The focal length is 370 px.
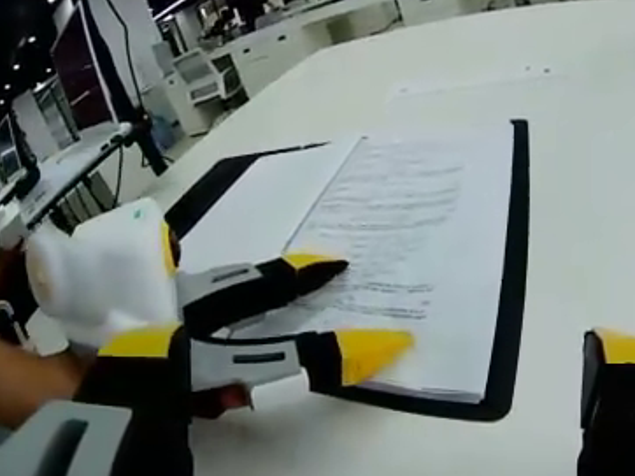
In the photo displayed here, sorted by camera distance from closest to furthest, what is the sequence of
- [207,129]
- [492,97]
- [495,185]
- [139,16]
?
[495,185] < [492,97] < [207,129] < [139,16]

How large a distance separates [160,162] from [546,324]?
0.807 meters

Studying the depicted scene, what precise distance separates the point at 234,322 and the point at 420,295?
0.397 ft

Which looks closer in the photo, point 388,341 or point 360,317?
point 388,341

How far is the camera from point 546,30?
1.791 ft

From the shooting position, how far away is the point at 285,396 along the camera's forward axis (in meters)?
0.224

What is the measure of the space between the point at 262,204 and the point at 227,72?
3097 mm

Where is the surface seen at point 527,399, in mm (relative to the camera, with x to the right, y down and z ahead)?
(101, 88, 156)

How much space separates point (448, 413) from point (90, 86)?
72.0 cm

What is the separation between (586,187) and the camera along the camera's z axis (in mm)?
236

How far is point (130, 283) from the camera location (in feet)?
0.493

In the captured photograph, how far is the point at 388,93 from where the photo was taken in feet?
1.814

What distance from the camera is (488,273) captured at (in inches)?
8.53

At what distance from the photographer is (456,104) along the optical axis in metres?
0.433

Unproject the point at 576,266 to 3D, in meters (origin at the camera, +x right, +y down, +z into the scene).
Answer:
(0.162, 0.024, 0.195)

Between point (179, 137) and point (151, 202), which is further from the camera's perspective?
point (179, 137)

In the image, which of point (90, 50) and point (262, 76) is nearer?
point (90, 50)

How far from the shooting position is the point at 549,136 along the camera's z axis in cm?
30.3

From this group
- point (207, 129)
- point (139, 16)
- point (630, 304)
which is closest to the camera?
point (630, 304)

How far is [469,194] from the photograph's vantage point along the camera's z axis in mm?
279

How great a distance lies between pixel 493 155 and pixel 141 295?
303 mm

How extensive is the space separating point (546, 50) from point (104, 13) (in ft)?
16.428

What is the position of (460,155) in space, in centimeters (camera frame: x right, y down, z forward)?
(13.4, -7.6, 32.5)
